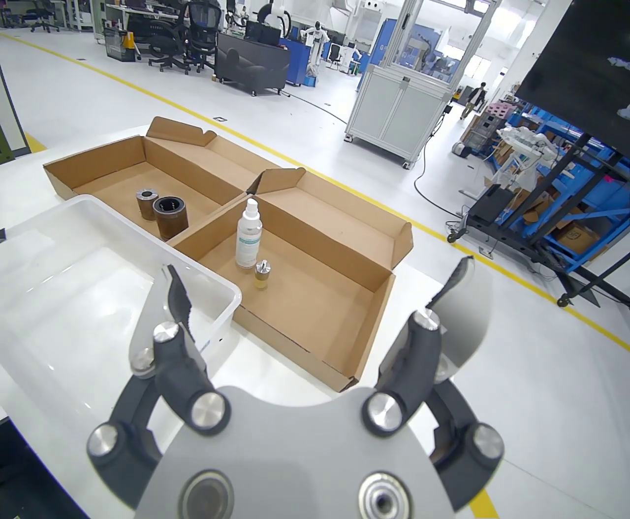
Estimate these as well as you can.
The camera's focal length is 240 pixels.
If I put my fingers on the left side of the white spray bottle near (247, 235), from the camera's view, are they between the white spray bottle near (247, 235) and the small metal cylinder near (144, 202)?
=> yes
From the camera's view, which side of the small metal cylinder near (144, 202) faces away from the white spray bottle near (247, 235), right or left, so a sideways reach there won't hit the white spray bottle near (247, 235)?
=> left
